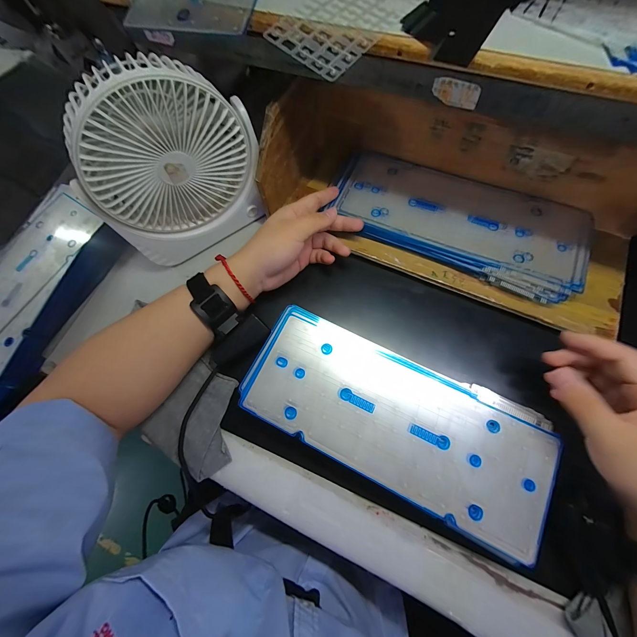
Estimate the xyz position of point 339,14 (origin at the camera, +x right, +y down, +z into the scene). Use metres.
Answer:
(0.016, -0.233, 0.211)

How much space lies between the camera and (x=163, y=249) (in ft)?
1.197

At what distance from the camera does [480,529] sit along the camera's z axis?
0.233 metres

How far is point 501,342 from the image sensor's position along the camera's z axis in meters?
0.317

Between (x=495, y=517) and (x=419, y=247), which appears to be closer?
(x=495, y=517)

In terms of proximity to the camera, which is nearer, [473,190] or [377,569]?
[377,569]

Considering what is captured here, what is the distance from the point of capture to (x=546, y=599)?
251 millimetres

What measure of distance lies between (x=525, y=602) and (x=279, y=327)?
34.4cm

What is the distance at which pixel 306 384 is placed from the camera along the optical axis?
0.282 meters

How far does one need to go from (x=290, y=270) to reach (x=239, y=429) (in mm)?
196

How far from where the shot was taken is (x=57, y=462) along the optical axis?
0.215 m

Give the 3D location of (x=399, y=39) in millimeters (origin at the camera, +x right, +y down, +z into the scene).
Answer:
(58, -200, 198)

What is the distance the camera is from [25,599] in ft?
0.502

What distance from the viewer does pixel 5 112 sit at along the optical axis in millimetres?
430

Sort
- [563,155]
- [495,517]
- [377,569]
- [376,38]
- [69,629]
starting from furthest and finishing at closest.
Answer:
[563,155], [377,569], [495,517], [376,38], [69,629]

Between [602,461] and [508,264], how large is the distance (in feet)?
0.649

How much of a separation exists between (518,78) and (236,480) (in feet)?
1.391

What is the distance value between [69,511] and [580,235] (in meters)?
0.548

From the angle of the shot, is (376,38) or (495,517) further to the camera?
(495,517)

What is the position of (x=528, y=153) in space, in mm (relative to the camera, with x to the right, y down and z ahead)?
(233, -184, 307)

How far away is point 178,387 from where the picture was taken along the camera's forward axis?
332 millimetres

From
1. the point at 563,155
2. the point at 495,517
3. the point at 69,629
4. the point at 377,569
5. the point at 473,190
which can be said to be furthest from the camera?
the point at 473,190

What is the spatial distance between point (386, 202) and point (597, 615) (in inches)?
17.47
